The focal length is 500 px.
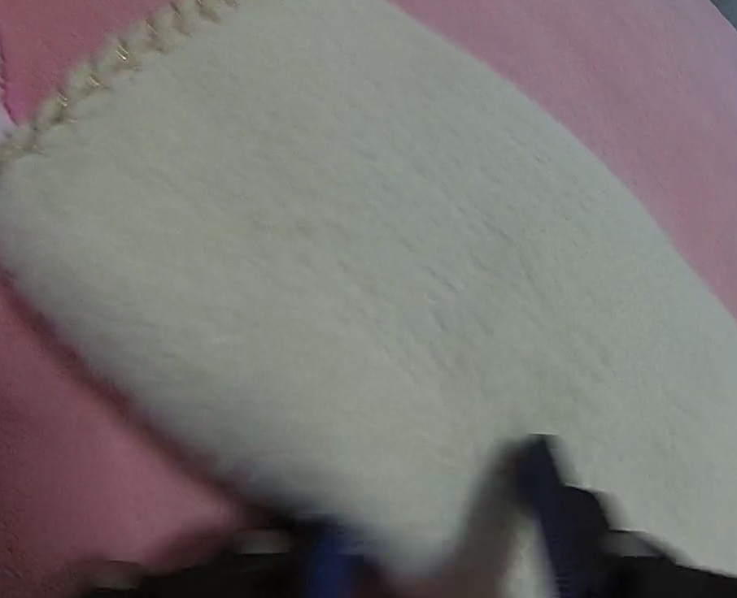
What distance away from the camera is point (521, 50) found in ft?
0.787

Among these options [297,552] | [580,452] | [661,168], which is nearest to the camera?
[297,552]

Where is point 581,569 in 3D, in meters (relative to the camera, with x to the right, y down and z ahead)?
(0.035, 0.046, 0.070)

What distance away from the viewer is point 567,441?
127 millimetres

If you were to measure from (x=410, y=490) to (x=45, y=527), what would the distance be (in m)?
0.080

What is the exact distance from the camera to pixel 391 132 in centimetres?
14.0

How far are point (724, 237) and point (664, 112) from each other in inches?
4.31

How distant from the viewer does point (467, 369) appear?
4.80 inches

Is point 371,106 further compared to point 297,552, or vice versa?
point 371,106

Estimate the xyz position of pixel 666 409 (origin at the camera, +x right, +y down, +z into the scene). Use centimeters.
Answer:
(10.4, 3.9, 15.1)

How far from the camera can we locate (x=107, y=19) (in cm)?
13.5

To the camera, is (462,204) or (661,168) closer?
(462,204)

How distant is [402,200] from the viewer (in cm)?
13.3

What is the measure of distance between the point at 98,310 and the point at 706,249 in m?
0.313

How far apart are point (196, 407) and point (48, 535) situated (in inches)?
1.74

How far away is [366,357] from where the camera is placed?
0.112m

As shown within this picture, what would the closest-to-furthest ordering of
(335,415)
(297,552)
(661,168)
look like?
(297,552), (335,415), (661,168)

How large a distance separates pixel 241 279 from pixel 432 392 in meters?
0.051

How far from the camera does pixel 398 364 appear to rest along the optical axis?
0.376ft

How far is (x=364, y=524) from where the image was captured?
0.325 feet

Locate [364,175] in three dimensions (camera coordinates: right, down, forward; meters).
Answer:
(-0.001, -0.033, 0.131)

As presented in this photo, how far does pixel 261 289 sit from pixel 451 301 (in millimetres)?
49

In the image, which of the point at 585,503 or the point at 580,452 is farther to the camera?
the point at 580,452
